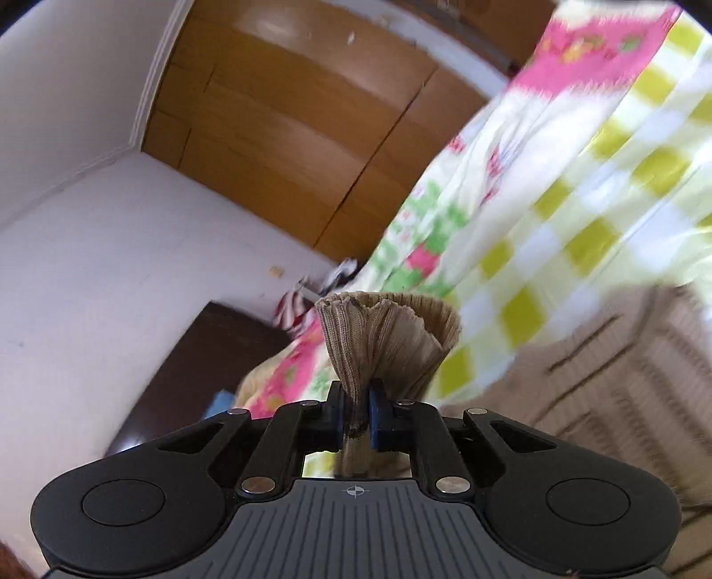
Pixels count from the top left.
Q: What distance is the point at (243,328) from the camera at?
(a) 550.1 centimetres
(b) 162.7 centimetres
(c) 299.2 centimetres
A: b
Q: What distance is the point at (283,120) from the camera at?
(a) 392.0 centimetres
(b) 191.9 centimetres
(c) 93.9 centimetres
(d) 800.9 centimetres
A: b
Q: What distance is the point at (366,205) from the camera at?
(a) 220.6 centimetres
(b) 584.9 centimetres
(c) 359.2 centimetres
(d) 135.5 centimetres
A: a
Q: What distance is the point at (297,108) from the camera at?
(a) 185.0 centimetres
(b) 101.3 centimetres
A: a
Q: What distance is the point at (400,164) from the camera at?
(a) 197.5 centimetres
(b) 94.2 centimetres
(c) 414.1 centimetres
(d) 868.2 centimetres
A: a
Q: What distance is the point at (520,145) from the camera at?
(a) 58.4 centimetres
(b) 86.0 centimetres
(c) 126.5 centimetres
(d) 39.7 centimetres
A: d
